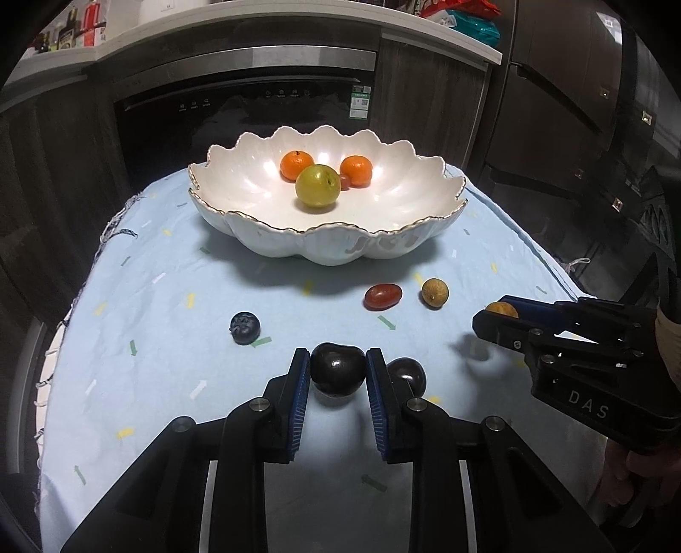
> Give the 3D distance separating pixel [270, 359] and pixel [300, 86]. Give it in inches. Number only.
21.2
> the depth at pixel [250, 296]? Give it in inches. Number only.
7.6
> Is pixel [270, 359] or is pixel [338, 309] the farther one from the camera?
pixel [338, 309]
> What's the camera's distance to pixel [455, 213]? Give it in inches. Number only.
7.5
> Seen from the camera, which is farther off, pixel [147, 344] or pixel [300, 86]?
pixel [300, 86]
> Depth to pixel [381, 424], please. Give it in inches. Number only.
2.9
